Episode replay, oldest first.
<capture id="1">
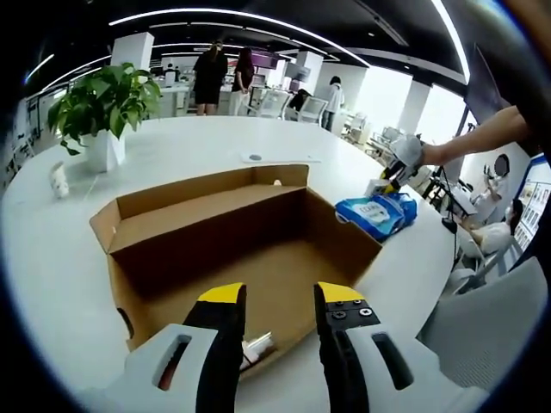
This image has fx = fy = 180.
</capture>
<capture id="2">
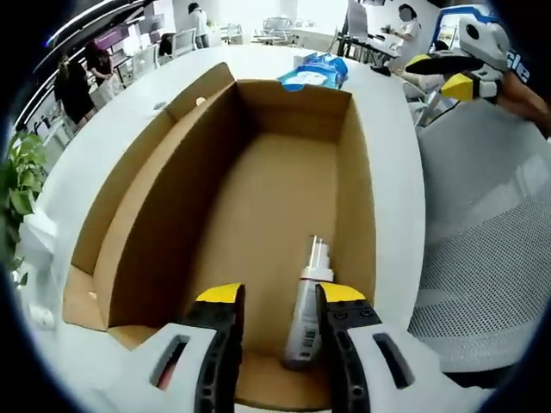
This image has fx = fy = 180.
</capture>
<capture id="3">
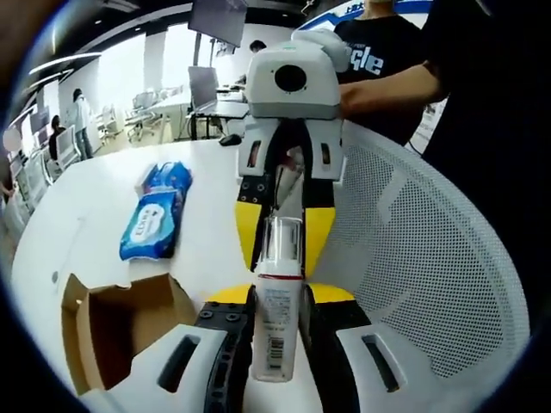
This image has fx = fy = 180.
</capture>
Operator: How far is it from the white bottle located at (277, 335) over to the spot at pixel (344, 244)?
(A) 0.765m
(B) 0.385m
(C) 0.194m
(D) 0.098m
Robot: C
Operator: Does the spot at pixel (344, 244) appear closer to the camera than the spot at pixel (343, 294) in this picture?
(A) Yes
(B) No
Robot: B
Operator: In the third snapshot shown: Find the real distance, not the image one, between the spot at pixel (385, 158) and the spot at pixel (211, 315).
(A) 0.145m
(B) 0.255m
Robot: B
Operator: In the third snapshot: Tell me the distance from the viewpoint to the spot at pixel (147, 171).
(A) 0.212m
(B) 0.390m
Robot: B
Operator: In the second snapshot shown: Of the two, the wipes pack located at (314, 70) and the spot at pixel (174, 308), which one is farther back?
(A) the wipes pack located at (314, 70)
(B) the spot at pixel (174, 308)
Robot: A
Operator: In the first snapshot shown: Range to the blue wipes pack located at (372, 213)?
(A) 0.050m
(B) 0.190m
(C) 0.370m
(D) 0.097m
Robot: C
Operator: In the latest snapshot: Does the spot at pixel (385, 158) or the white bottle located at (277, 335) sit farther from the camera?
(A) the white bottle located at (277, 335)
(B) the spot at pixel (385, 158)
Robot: B
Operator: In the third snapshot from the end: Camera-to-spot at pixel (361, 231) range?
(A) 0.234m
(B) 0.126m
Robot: A
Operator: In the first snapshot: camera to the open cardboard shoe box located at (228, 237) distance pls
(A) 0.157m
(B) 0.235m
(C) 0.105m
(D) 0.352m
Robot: B
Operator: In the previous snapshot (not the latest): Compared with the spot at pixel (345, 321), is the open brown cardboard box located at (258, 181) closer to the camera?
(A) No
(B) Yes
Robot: A
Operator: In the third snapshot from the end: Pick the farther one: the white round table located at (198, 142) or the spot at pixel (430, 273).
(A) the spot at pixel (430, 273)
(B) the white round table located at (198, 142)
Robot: B
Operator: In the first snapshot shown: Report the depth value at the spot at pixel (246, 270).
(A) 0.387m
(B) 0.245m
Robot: B
